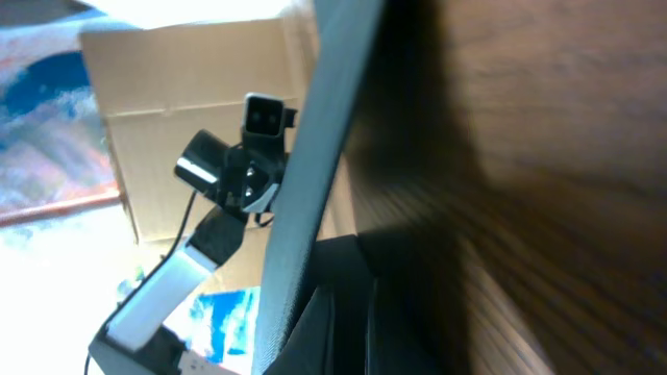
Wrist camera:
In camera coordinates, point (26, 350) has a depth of 43.9 inches.
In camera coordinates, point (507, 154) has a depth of 2.6 inches.
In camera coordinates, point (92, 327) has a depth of 43.7 inches.
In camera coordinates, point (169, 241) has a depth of 41.5 inches.
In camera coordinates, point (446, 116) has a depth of 3.4 inches.
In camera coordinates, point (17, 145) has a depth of 37.3 inches.
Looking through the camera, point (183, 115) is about 37.7 inches away.
